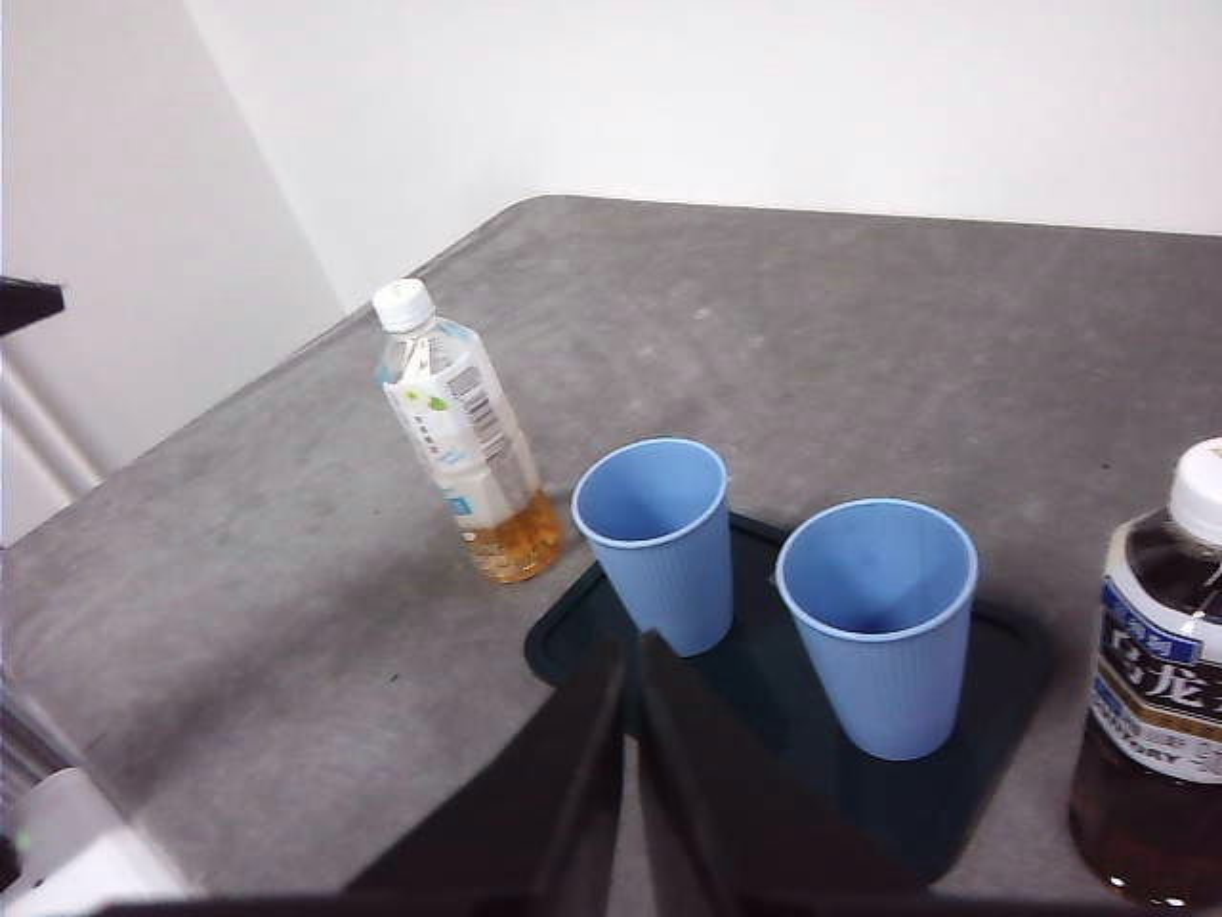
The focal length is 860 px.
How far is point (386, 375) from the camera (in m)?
0.481
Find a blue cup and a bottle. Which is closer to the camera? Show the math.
Blue cup: pixel (875, 574), depth ≈ 42.3 cm
Bottle: pixel (440, 381), depth ≈ 47.1 cm
Compare the depths: 42.3 < 47.1
Closer: blue cup
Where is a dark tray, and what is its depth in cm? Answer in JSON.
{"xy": [919, 807], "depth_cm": 39.5}
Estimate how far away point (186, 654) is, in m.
0.608
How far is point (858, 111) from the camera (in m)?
0.779
